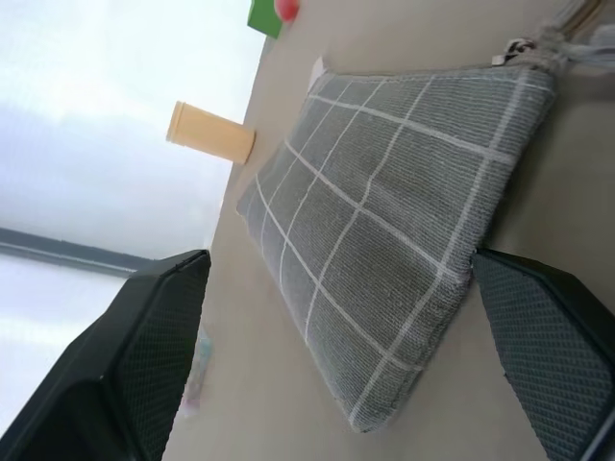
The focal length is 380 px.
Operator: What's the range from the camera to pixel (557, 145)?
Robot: Close to 9.8 cm.
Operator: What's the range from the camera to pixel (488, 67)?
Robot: Close to 11.4 cm.
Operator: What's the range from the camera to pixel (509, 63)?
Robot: Close to 10.6 cm.
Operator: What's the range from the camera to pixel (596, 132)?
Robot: Close to 9.0 cm.
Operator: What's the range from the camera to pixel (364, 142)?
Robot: Close to 15.3 cm.
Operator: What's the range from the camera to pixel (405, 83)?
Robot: Close to 15.2 cm.
